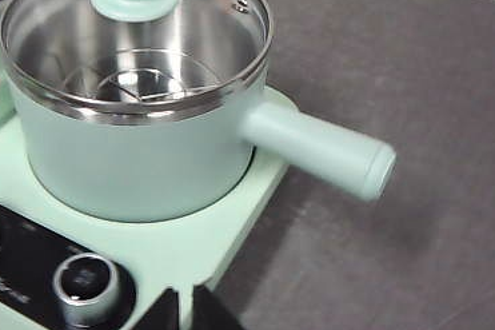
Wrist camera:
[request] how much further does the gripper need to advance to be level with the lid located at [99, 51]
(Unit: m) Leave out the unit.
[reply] 0.297
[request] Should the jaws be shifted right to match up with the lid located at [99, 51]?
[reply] No.
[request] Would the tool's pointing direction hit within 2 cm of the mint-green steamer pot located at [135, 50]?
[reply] No.
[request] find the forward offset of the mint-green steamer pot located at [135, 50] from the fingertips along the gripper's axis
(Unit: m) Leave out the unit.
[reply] 0.297
